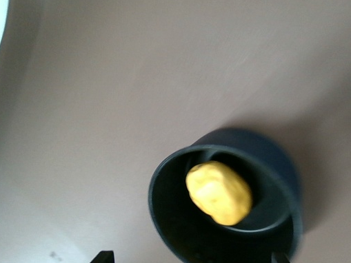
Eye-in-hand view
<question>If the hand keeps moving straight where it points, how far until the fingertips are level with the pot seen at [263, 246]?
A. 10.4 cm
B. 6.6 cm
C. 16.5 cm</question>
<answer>C.</answer>
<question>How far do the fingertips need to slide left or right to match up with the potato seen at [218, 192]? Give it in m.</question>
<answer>0.018 m right.</answer>
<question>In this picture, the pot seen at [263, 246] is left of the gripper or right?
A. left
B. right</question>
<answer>B.</answer>
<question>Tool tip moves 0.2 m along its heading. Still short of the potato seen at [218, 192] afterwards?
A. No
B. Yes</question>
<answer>A.</answer>
